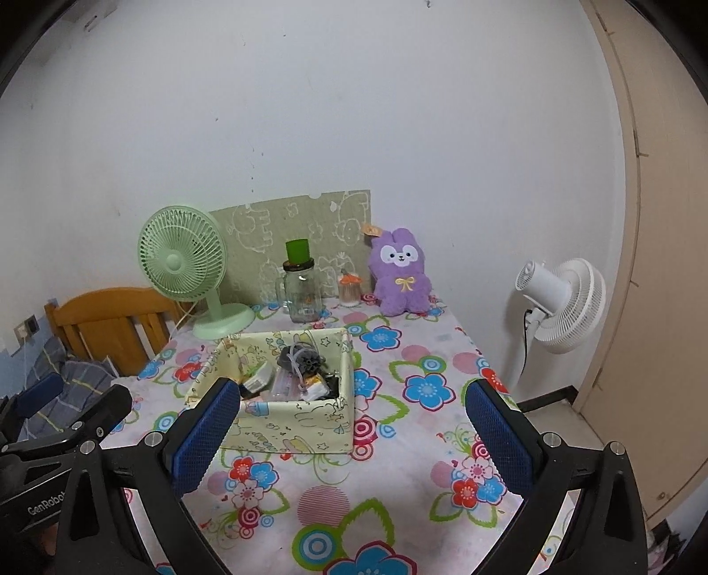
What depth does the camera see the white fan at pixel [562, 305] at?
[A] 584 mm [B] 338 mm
[A] 584 mm
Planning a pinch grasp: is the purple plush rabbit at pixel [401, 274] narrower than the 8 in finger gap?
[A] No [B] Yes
[B] Yes
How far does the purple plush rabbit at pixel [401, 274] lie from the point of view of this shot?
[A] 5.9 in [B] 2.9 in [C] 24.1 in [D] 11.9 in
[C] 24.1 in
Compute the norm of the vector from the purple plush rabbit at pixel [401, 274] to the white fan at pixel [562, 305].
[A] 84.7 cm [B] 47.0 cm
[B] 47.0 cm
